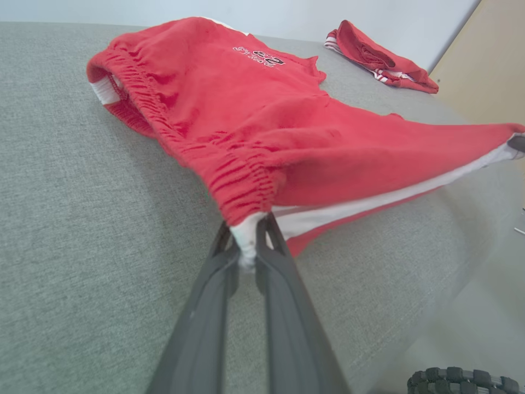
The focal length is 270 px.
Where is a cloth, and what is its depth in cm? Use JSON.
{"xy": [393, 69], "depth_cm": 43.5}
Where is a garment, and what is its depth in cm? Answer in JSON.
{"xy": [215, 97], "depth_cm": 21.5}
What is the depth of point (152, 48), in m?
0.193
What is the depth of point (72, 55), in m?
0.242
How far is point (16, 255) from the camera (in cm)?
12.8
